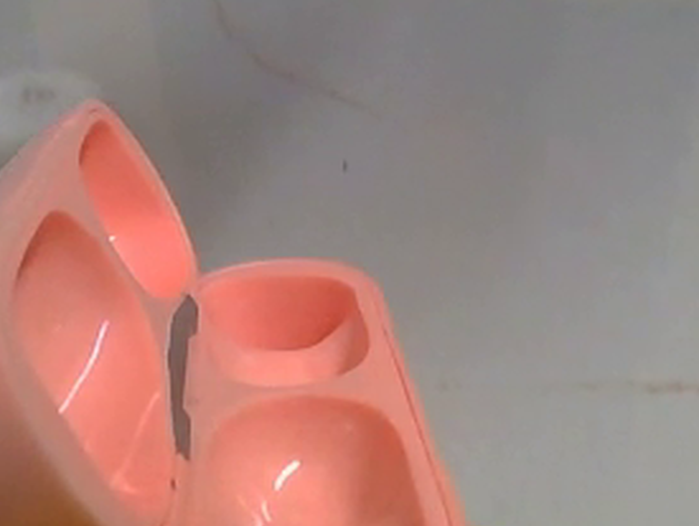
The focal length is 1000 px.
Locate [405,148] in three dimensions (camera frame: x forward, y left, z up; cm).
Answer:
(32.5, -1.8, 3.7)

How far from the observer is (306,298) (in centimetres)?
10.4

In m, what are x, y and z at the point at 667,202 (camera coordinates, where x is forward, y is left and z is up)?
(0.296, -0.093, 0.018)

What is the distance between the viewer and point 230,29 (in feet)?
1.31

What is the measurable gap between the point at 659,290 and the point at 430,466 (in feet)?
0.67

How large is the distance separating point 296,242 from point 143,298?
204 millimetres

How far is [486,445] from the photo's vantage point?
227mm

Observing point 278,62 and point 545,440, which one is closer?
point 545,440

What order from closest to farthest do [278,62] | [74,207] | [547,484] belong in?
[74,207]
[547,484]
[278,62]

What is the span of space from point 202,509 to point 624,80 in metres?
0.31

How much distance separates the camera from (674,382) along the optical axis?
240 millimetres

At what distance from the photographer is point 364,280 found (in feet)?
0.34

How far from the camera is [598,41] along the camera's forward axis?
376mm

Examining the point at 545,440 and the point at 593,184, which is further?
the point at 593,184

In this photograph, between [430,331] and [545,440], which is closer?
[545,440]

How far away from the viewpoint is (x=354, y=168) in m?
0.32

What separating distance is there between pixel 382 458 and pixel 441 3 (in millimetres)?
354

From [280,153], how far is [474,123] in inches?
2.59

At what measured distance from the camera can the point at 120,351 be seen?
7.6 cm

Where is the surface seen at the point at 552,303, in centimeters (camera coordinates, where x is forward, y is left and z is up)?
(26.3, -5.2, -1.0)

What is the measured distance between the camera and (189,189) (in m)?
0.31

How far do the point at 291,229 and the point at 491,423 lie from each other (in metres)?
0.09

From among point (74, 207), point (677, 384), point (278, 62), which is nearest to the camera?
point (74, 207)
